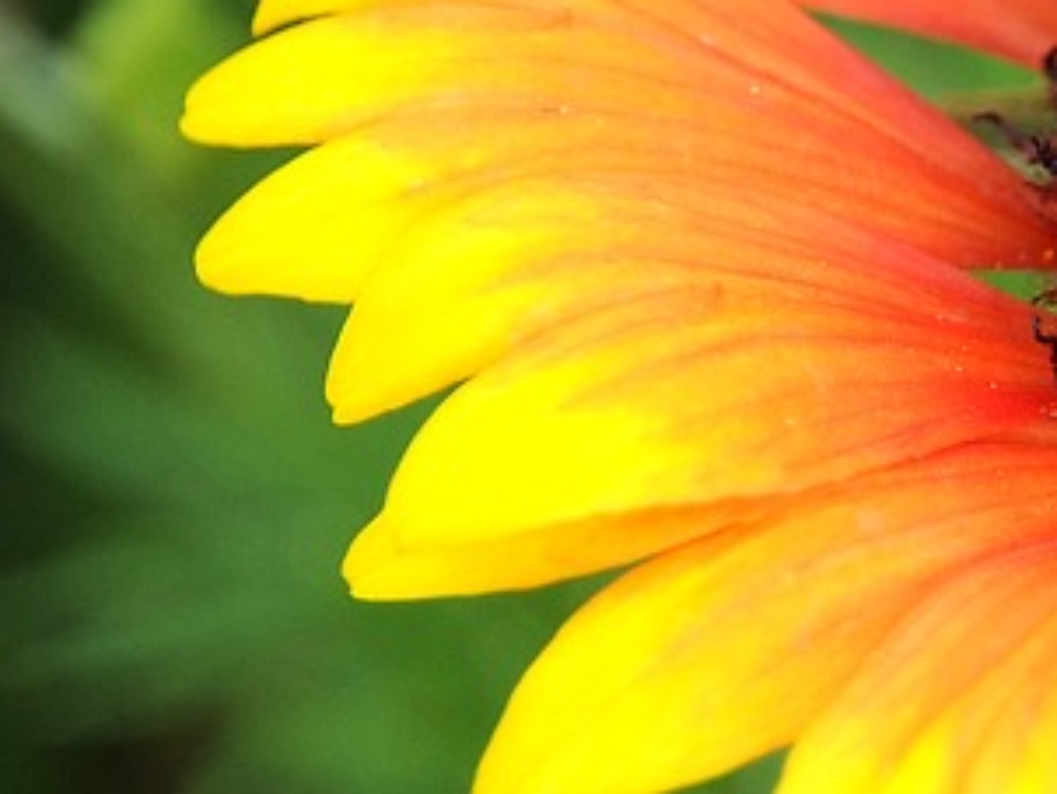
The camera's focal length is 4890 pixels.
Say the depth of the yellow petal at (694, 421).
13.0 cm
